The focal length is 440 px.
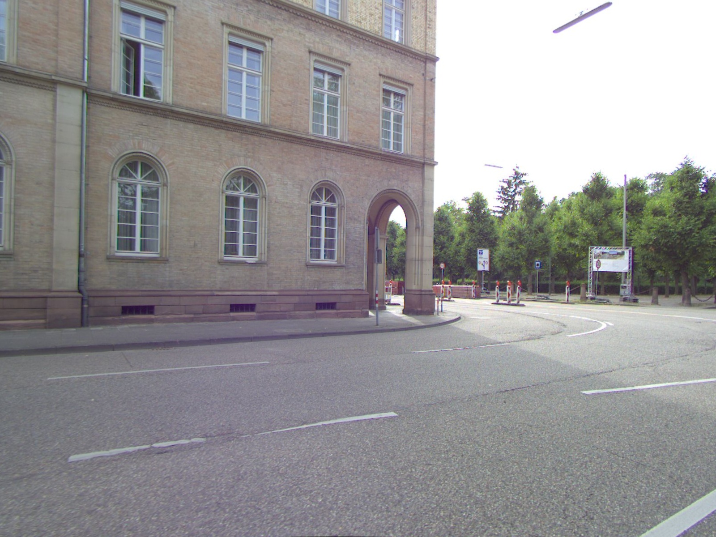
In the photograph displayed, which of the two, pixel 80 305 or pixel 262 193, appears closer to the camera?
pixel 80 305

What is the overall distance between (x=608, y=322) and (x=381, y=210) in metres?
9.94

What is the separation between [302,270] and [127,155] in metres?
6.19

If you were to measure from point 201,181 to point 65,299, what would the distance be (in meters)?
4.75

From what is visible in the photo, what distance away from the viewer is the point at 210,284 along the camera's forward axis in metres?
13.1

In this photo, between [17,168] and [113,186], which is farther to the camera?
[113,186]

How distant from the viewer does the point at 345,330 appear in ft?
40.2

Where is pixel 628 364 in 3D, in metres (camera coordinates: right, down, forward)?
(4.58, 1.56, 7.70)

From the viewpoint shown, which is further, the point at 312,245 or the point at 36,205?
the point at 312,245

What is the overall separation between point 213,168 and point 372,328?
6.64 meters

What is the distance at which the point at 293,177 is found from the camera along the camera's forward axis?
48.3ft

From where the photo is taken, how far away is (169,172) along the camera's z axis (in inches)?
490

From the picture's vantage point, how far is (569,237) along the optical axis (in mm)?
39684

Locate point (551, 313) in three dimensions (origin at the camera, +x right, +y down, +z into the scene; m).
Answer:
(8.54, 1.89, 19.88)

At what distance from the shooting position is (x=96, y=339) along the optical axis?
902cm

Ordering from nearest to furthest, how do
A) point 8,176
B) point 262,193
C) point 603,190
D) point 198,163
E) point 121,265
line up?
point 8,176 < point 121,265 < point 198,163 < point 262,193 < point 603,190

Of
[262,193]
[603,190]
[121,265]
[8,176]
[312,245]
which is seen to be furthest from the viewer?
[603,190]

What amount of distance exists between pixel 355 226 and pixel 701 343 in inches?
405

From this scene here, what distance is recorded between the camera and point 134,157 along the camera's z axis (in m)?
12.1

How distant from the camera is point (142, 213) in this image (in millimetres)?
12614

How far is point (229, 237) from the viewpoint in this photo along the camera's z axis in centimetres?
1412

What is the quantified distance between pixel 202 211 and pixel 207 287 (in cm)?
218

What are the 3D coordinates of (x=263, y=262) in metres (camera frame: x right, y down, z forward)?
(-3.06, -0.17, 14.09)
